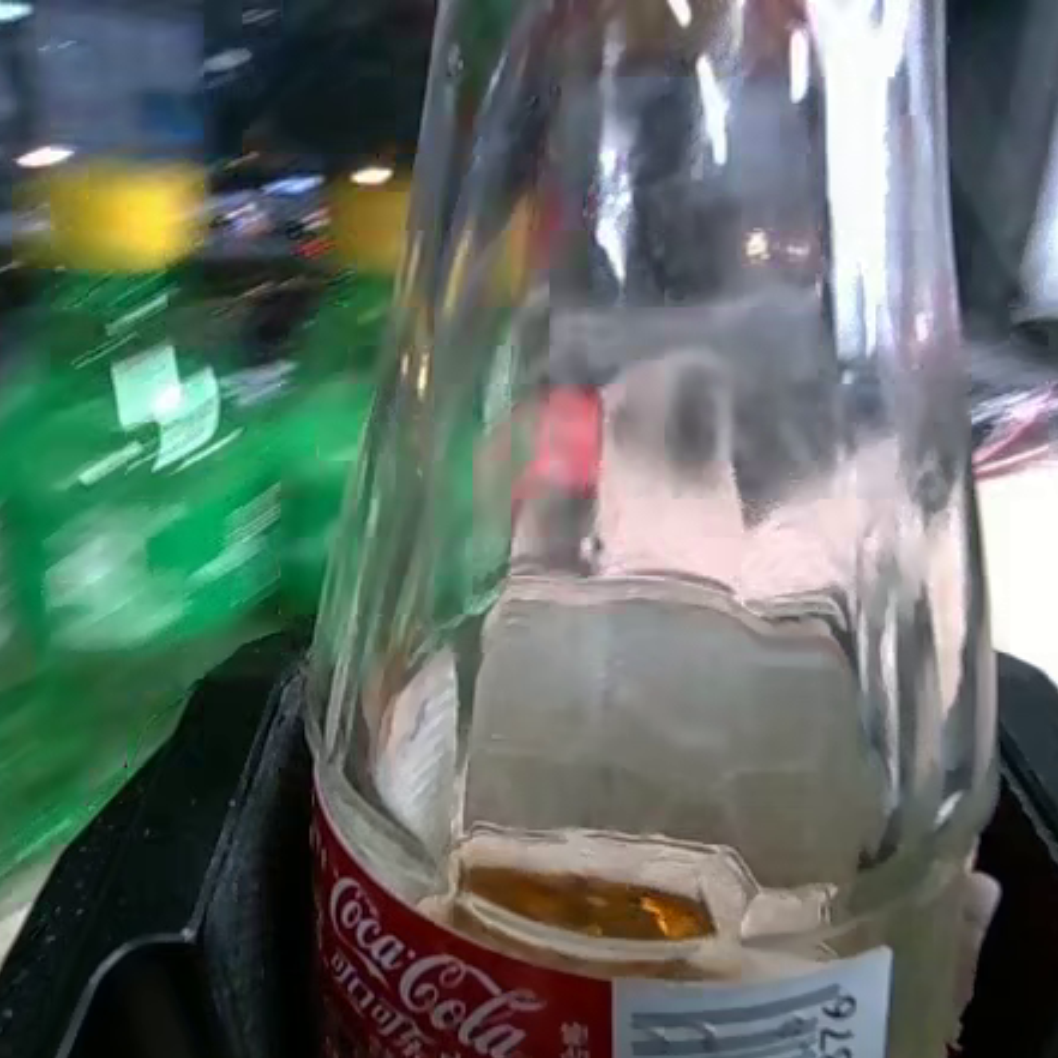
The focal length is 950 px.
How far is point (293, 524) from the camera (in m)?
0.239
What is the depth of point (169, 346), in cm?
20.7
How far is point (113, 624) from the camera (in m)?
0.216
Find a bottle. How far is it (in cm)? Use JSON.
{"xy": [145, 509], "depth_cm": 20.8}
